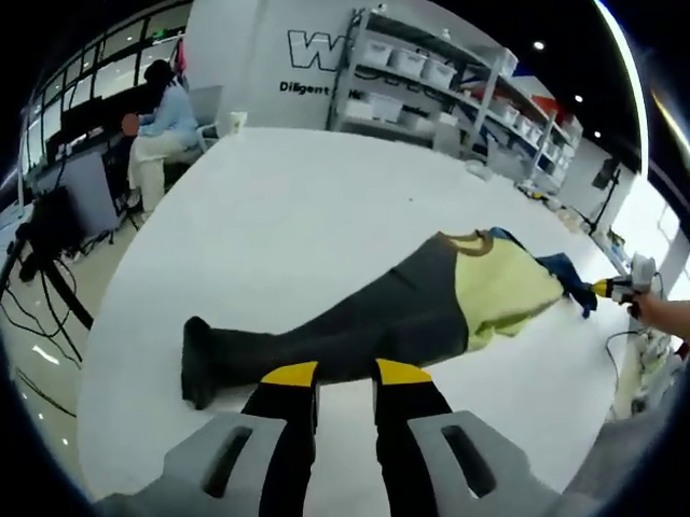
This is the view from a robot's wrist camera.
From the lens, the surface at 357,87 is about 200.0 cm away.
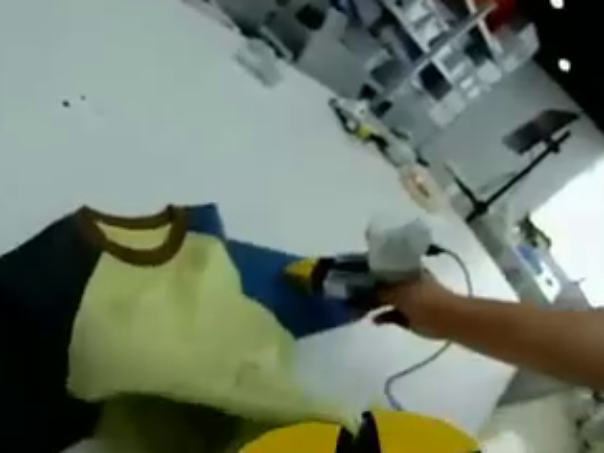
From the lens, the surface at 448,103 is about 496.9 cm away.
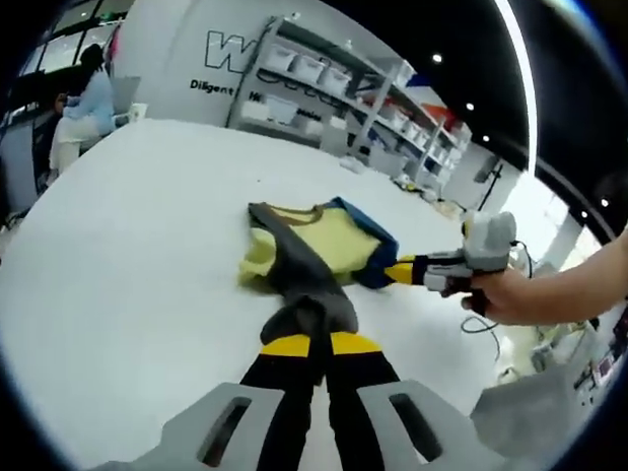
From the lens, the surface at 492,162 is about 152.3 cm away.
